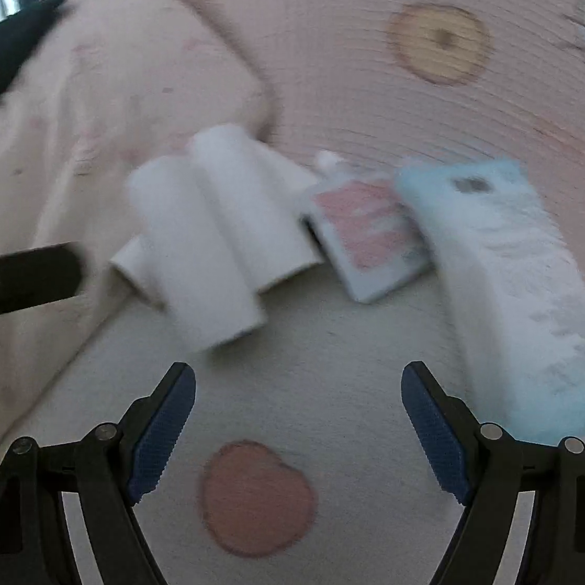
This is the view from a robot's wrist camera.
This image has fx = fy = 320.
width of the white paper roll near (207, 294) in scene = 4.0 cm
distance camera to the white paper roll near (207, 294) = 14.6 cm
